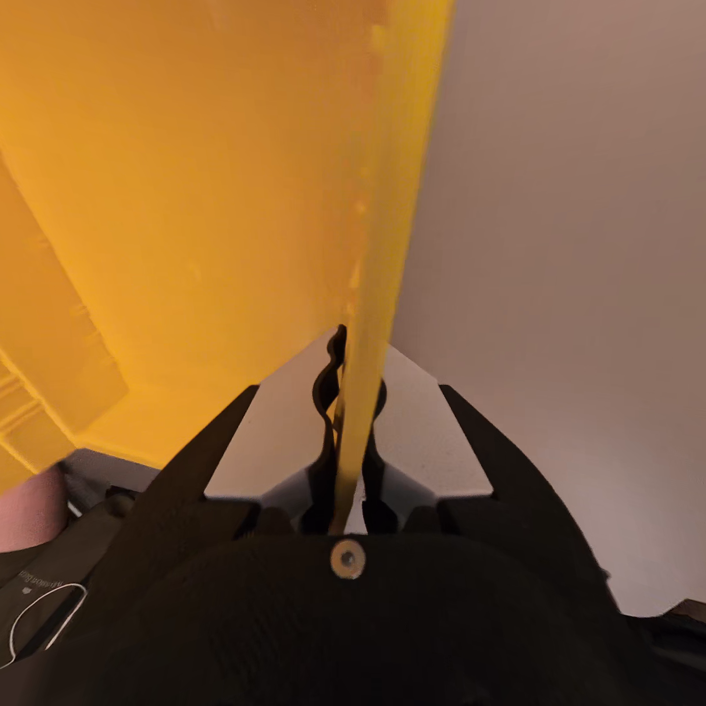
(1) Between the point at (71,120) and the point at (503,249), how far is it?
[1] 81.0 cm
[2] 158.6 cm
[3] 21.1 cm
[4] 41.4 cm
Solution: 3
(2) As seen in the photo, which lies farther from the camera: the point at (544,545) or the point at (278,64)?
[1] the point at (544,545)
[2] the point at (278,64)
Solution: 2
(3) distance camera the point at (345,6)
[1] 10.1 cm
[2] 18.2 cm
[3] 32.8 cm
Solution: 1
